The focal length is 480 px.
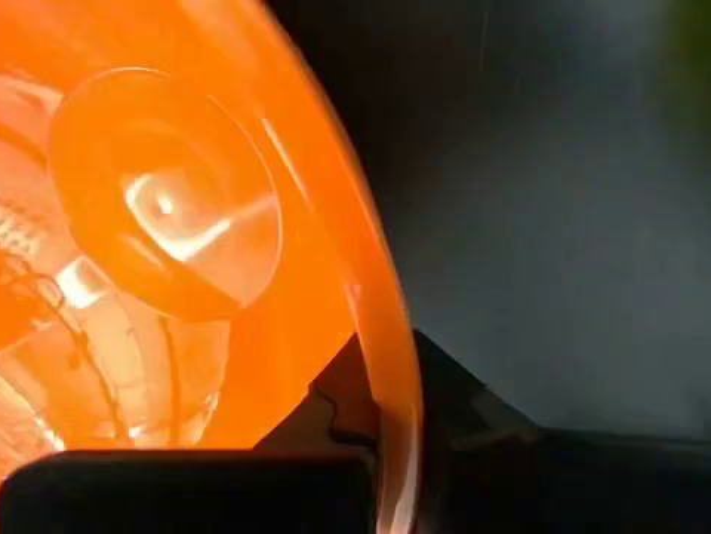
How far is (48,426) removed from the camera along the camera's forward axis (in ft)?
0.52

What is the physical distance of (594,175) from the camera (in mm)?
131

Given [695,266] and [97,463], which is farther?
[695,266]

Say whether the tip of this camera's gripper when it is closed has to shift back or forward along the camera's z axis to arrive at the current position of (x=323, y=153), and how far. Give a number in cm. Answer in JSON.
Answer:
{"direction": "back", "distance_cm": 3.5}

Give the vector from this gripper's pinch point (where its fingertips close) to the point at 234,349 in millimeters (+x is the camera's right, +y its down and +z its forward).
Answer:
(-41, 6, 37)

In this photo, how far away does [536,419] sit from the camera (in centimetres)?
16.2

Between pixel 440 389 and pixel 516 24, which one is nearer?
pixel 440 389

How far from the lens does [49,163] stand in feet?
0.47

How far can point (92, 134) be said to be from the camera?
135mm

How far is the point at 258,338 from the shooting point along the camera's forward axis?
14.2cm

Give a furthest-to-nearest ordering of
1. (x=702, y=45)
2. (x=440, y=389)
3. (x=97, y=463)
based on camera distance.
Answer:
(x=702, y=45) → (x=440, y=389) → (x=97, y=463)

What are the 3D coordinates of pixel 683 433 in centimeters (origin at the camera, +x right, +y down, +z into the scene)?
(9.7, 4.9, 14.6)

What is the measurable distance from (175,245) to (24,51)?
6.8 cm

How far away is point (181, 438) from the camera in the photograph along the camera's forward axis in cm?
15.5

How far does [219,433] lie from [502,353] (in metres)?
0.09

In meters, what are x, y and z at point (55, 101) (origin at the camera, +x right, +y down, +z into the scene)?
(-0.088, -0.049, 0.135)

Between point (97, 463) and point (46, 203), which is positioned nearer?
point (97, 463)

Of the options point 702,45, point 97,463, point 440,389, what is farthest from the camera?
point 702,45

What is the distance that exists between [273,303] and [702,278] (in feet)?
0.38

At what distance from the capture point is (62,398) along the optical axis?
0.16 metres

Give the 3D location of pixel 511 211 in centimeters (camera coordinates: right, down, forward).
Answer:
(4.5, -1.6, 14.1)

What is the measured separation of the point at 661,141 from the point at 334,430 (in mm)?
113

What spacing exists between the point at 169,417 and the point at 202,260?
0.06 m

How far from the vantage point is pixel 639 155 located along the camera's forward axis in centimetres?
12.7

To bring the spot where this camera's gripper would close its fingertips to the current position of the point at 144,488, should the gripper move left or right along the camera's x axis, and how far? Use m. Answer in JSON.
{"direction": "left", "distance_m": 0.019}

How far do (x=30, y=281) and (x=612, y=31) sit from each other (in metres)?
0.19

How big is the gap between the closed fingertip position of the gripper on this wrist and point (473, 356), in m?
0.07
